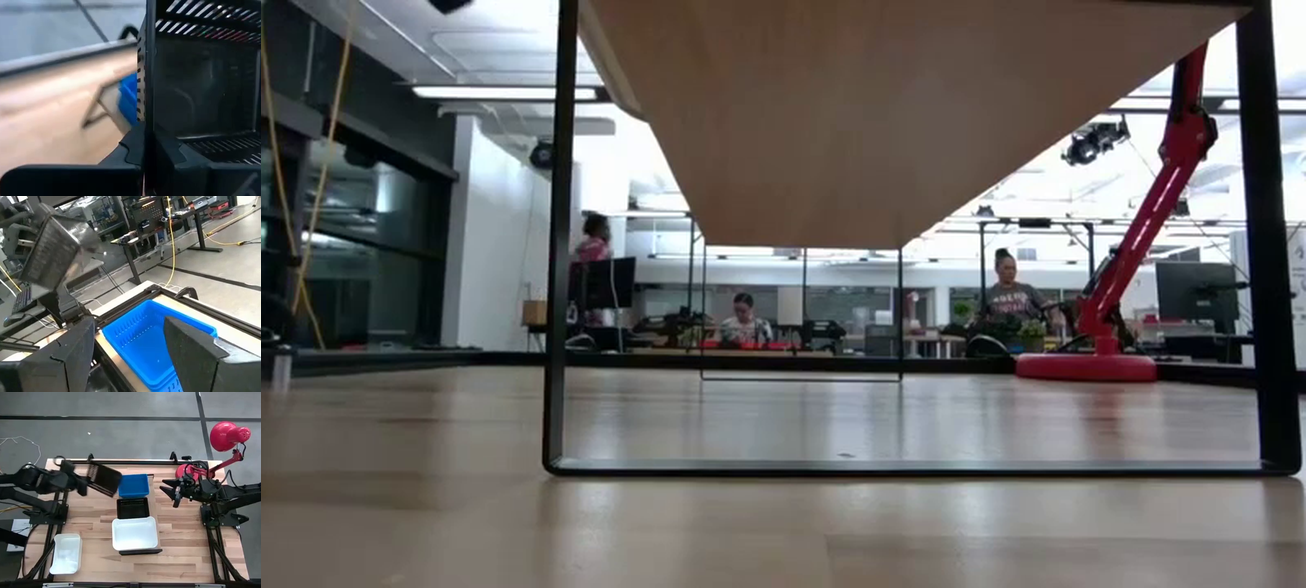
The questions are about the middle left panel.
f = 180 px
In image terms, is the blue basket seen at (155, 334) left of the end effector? No
